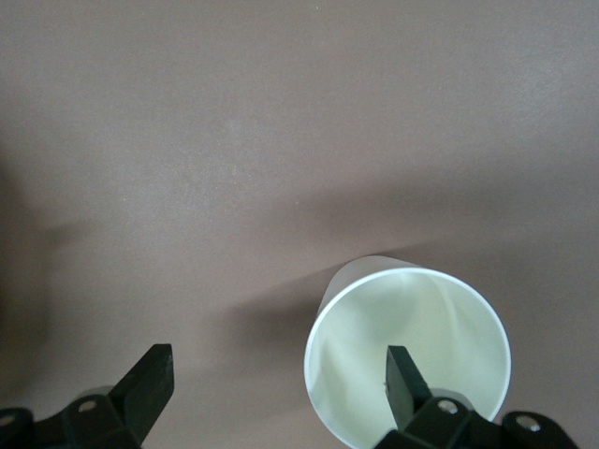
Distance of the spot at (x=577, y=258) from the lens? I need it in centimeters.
around 21.0 cm
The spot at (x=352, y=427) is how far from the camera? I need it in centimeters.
around 14.6 cm
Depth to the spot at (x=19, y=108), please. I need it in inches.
around 8.4 in
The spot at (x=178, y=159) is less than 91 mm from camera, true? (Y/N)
N
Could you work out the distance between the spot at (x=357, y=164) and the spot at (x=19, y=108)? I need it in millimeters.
around 203 mm
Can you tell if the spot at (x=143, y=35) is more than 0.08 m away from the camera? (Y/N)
Y
